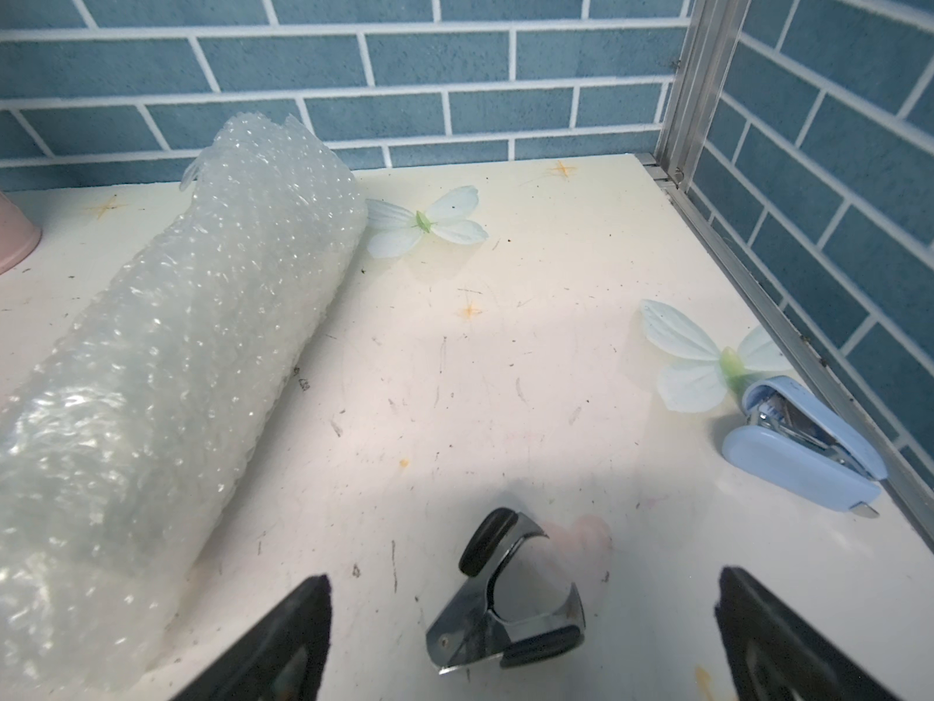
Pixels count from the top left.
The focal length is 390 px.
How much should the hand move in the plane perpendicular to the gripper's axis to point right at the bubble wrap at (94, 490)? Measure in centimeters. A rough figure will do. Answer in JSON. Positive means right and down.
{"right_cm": -13, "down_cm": 0}
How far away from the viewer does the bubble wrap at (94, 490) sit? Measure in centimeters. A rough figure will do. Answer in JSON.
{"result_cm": 12}
